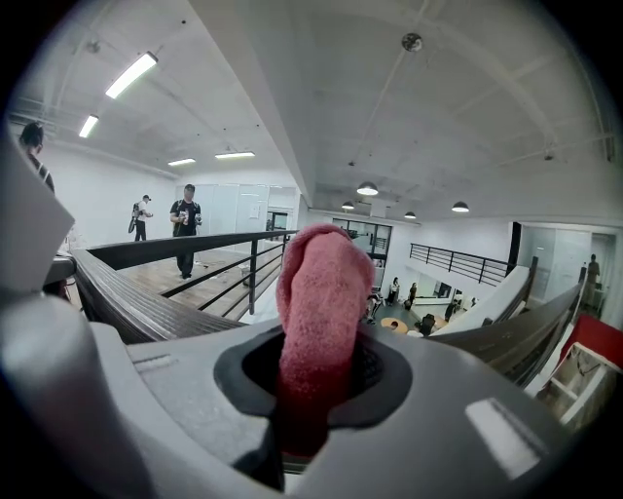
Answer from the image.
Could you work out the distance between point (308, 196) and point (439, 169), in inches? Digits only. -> 166.1
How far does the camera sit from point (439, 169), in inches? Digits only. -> 133.3
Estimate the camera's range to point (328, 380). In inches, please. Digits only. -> 2.9
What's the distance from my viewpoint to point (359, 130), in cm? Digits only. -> 282.7
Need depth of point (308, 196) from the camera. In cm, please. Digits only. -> 447.8
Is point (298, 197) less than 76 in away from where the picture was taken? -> no
